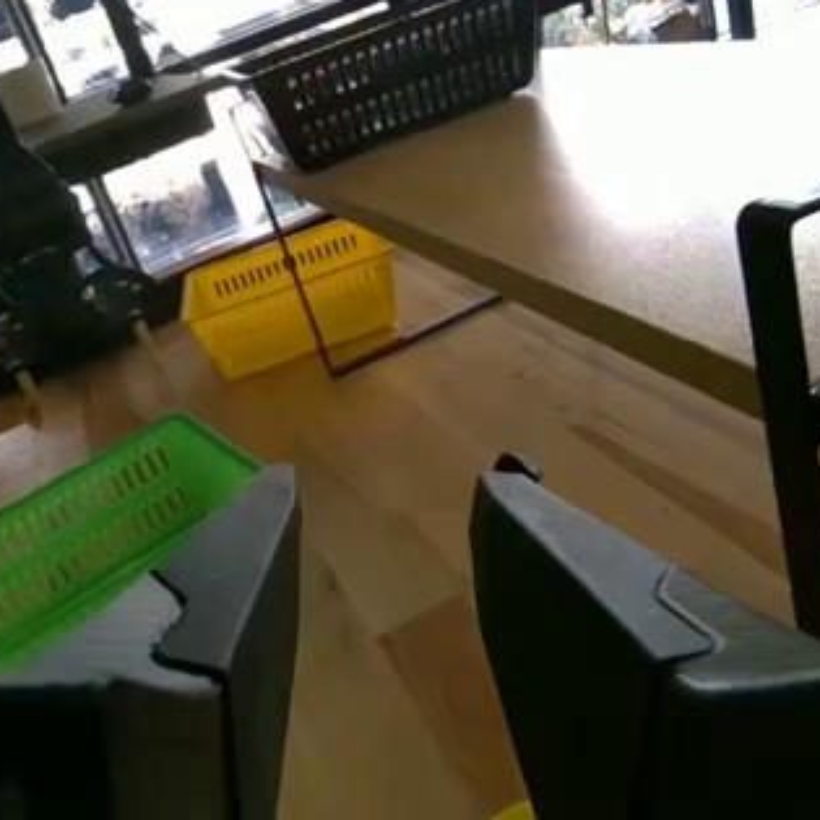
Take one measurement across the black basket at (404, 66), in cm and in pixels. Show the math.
Actual size ≈ 14.7 cm
Edges: (269, 121), (536, 19)
Size in the image = √((536 − 269)² + (121 − 19)²) = 286 px
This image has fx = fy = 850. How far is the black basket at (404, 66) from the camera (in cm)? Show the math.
Distance = focal length × actual size ÷ size in the image = 850 × 14.7 ÷ 286 = 43.7 cm
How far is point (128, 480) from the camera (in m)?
0.429
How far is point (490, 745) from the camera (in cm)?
27.7
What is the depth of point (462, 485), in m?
0.407
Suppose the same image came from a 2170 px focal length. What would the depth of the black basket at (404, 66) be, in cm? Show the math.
Distance = focal length × actual size ÷ size in the image = 2170 × 14.7 ÷ 286 = 111.5 cm
